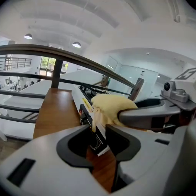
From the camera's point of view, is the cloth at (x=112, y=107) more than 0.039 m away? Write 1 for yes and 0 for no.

1

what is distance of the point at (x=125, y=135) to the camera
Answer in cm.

6.4

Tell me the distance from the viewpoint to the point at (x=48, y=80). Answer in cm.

37.9

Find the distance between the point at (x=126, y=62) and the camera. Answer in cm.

354.6

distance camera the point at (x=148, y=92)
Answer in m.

2.528

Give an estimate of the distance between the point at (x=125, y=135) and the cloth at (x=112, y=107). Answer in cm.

4.7

